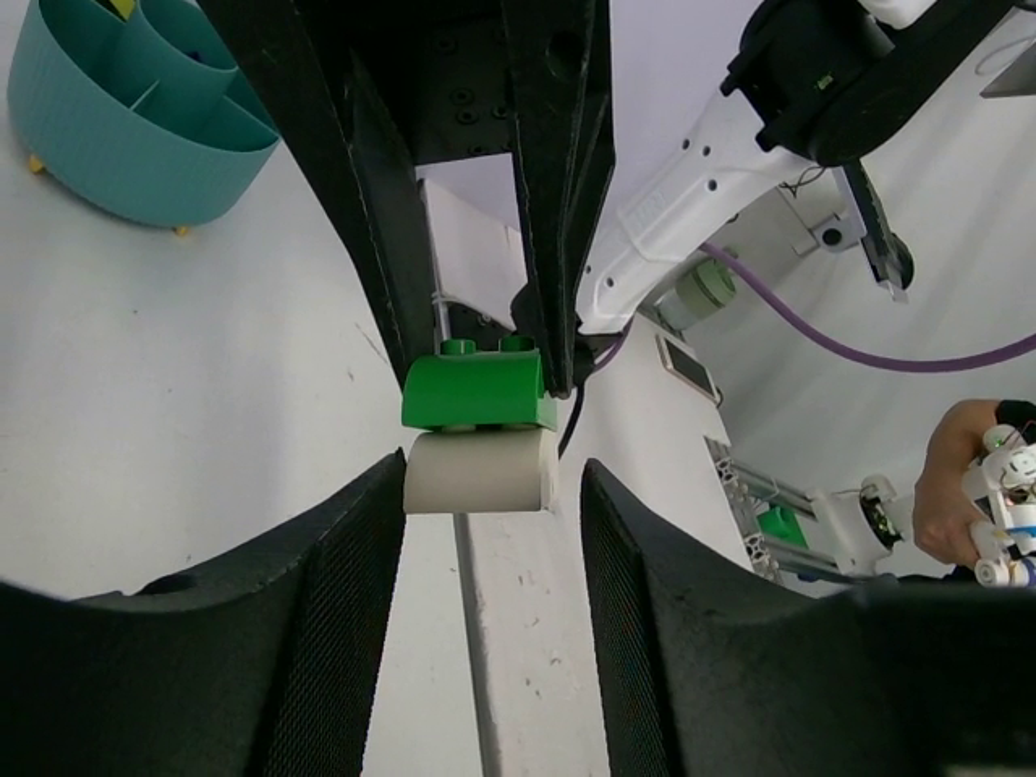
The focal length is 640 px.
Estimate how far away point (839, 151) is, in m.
0.36
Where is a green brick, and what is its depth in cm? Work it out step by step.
Position in the image: (473, 390)
Edges: (405, 385), (543, 385)
Size in pixels = 543 − 405 = 138 px
Actual size ≈ 3.2 cm
Distance from the camera = focal length × actual size / size in pixels = 640 × 3.2 / 138 = 14.8 cm
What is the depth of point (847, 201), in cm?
67.1
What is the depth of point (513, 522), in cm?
54.5
